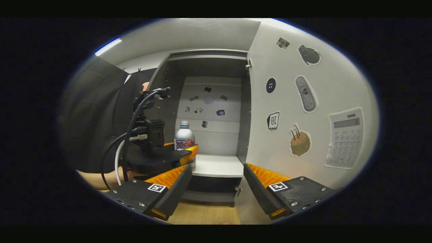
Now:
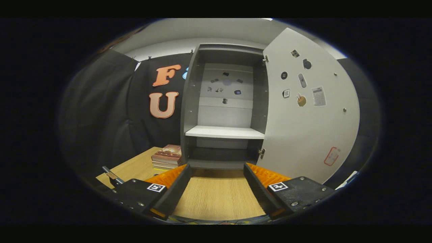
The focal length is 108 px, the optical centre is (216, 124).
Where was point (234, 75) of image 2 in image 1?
[217, 90]
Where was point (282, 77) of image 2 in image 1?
[269, 88]
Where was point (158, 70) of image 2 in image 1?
[143, 84]
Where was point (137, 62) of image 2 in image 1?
[128, 74]
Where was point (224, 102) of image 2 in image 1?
[203, 126]
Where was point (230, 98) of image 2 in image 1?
[211, 120]
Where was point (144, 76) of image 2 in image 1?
[131, 90]
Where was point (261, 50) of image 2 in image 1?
[245, 53]
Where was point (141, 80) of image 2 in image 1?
[129, 95]
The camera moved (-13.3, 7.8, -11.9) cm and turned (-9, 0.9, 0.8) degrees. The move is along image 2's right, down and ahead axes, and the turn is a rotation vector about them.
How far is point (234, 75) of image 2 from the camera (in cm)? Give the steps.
Same point in image 1: (217, 90)
Lens distortion: too large to triangulate
Estimated depth ≈ 68.6 cm
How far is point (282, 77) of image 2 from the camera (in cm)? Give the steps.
Same point in image 1: (269, 88)
Lens distortion: too large to triangulate
Estimated depth ≈ 29.5 cm
